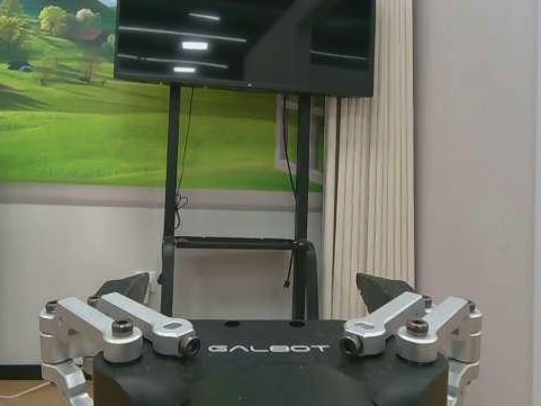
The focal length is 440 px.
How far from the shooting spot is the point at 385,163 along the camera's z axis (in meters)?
1.799

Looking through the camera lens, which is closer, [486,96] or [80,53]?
[486,96]

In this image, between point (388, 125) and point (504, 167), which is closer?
point (504, 167)

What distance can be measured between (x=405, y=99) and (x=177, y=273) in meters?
1.163

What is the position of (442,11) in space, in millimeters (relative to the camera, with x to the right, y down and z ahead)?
(651, -728, 1693)

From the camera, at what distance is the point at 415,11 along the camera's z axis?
1856 mm

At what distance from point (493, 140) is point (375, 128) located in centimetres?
45.6

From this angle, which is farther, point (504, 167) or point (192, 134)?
point (192, 134)

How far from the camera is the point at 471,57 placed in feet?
5.047

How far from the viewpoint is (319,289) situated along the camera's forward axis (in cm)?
182.3

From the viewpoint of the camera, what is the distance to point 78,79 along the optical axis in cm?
167.0

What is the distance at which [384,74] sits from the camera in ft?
5.871

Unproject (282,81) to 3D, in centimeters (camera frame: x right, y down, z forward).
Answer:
(4.4, -44.4, 160.1)

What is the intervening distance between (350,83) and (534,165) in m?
0.671

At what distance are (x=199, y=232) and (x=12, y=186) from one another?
2.480ft

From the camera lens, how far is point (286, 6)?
5.232 ft

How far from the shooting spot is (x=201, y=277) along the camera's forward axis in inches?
71.18

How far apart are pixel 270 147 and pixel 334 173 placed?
0.286 meters

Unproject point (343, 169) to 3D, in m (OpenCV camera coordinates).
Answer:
(0.285, -0.134, 1.766)

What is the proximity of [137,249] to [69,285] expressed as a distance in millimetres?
302

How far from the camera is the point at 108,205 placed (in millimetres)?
1717
